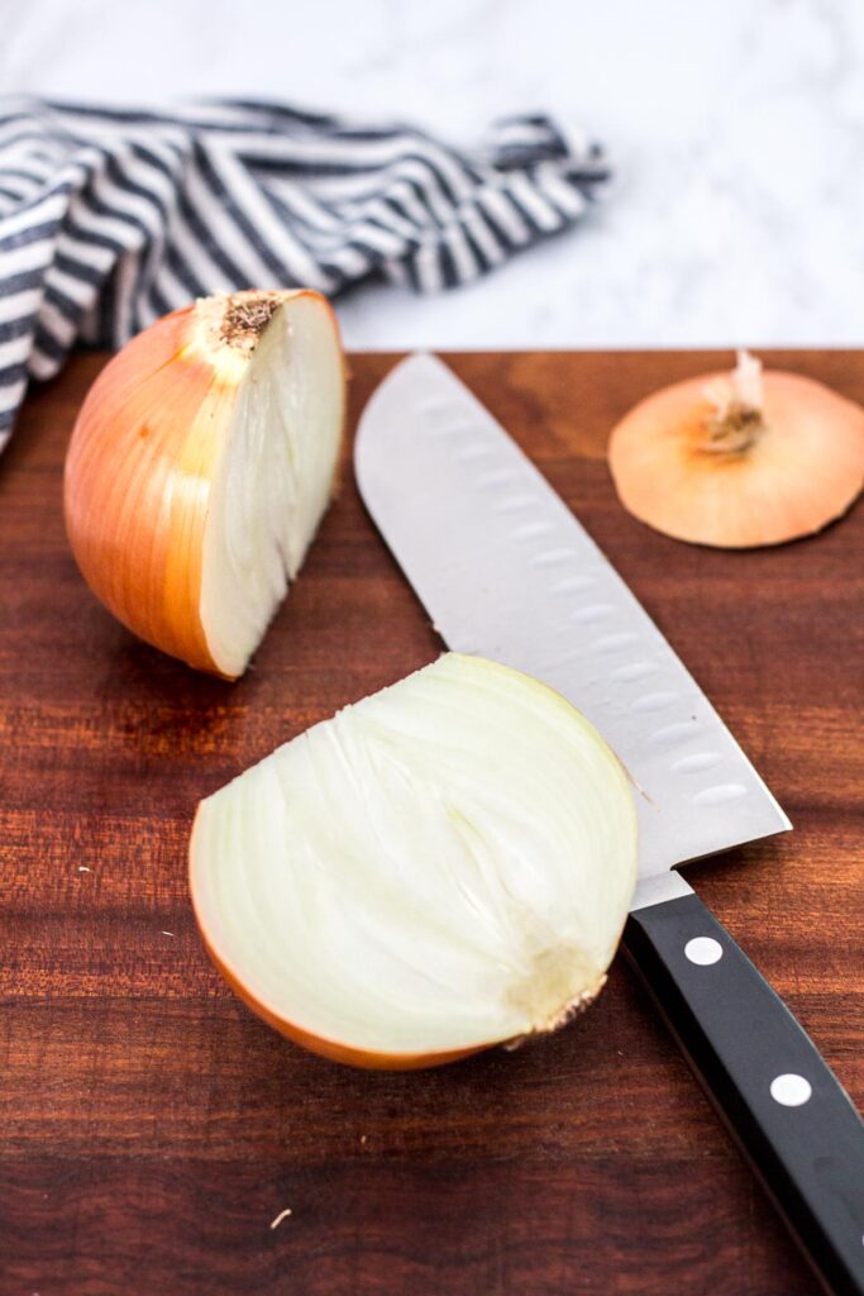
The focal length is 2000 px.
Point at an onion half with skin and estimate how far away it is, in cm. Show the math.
Pixel: (420, 871)
Endpoints: (210, 953), (630, 790)
Span in the image = √((630 - 210)² + (953 - 790)²) = 451 px
Physical span ≈ 8.9 cm
Distance from the camera = focal length · physical span / span in the image = 2000 · 8.9 / 451 = 39.5 cm
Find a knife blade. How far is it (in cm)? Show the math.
Pixel: (549, 608)
Endpoints: (375, 394), (744, 842)
Span in the image = √((744 - 375)² + (842 - 394)²) = 580 px
Physical span ≈ 13.9 cm
Distance from the camera = focal length · physical span / span in the image = 2000 · 13.9 / 580 = 47.9 cm
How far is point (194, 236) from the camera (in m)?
0.594
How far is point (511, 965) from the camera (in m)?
0.387
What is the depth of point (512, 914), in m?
0.392
